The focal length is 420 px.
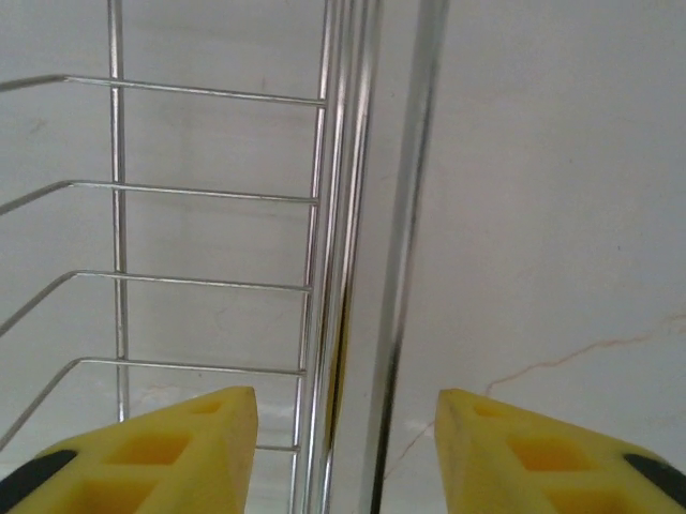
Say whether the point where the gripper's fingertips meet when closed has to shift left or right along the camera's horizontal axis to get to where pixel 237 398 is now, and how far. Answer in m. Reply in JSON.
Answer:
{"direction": "left", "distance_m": 0.022}

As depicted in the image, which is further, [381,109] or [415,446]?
[415,446]

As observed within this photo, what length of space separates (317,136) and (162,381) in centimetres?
11.7

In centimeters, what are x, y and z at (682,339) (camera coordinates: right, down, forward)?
(13.5, 3.3, 16.4)

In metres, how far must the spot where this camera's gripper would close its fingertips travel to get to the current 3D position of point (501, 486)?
0.041

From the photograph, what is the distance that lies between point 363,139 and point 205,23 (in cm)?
6.7

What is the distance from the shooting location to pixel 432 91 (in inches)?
5.78

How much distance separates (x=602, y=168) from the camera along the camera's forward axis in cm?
15.1

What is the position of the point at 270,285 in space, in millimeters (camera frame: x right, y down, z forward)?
(-27, 11, 162)

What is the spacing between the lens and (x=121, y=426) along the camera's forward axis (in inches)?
2.80

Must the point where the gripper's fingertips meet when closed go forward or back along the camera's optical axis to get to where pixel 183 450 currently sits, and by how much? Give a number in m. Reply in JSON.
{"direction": "back", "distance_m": 0.027}

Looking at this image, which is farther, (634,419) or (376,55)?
(634,419)

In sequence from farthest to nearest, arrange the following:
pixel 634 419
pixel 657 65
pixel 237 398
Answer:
pixel 634 419, pixel 657 65, pixel 237 398

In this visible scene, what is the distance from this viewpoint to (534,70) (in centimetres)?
14.5

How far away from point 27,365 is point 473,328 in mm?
183

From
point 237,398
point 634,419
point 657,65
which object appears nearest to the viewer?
point 237,398

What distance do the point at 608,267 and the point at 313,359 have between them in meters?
0.119

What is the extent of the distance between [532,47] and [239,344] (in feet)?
0.501

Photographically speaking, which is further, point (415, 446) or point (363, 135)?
point (415, 446)

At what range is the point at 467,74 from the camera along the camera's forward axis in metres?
0.145

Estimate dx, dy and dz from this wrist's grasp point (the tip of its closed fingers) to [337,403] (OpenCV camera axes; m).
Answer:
(-0.003, 0.026, 0.078)

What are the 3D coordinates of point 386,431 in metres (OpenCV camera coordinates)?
(0.019, 0.073, 0.175)

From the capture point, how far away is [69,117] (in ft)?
0.495

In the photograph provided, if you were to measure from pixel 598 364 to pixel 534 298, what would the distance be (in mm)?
40

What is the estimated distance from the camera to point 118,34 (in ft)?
0.473

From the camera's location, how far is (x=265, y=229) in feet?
0.519

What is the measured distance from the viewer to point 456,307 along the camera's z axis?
0.536 feet
